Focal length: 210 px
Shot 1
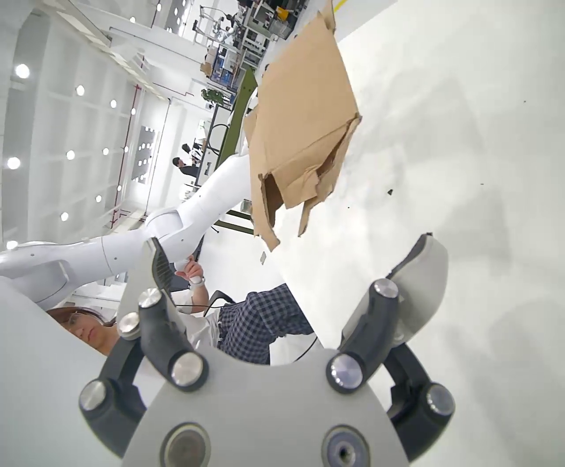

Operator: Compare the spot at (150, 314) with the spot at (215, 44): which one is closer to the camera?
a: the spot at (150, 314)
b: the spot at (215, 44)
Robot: a
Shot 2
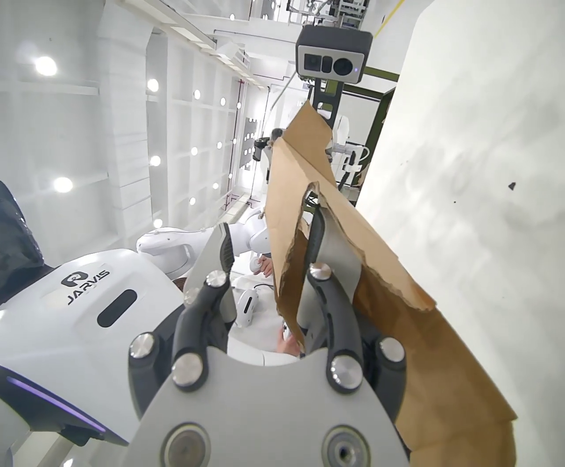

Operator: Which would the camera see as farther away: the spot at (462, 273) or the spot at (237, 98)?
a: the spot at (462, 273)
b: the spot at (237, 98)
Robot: b
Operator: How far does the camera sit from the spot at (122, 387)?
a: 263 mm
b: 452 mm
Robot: a
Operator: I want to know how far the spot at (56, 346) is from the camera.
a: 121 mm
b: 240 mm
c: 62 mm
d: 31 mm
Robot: b
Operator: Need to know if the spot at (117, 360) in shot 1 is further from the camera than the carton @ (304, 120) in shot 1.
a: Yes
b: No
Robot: b
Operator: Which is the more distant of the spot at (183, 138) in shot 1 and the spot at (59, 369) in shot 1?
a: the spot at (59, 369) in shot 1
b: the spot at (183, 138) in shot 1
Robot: b
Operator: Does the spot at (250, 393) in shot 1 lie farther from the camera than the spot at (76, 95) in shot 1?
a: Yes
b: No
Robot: b
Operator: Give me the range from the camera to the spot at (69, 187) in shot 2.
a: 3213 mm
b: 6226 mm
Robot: a
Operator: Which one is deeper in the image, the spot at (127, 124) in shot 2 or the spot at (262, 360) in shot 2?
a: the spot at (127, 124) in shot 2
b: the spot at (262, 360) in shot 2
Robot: a
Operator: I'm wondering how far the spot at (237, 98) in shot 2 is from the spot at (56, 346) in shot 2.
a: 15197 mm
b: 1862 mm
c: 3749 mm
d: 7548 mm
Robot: d
